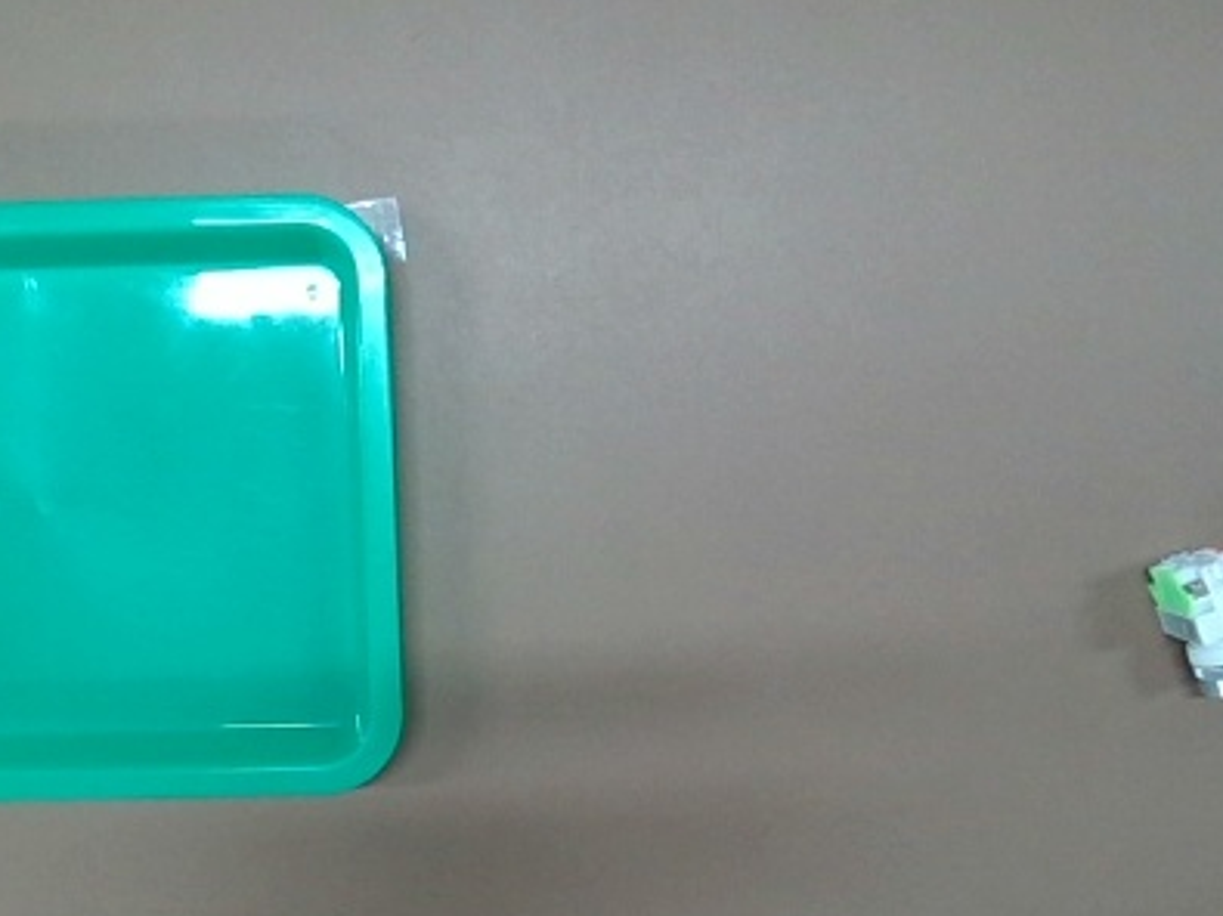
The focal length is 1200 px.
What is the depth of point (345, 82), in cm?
52.3
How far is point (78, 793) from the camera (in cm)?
54.7
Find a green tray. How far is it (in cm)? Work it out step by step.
Location: (26, 224)
Endpoints: (14, 204), (25, 798)
Size in the image = √((25 - 14)² + (798 - 204)²) = 594 px
Real size ≈ 26.5 cm
Depth = focal length × real size / size in the image = 1200 × 26.5 / 594 = 53.5 cm
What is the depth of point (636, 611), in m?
0.553
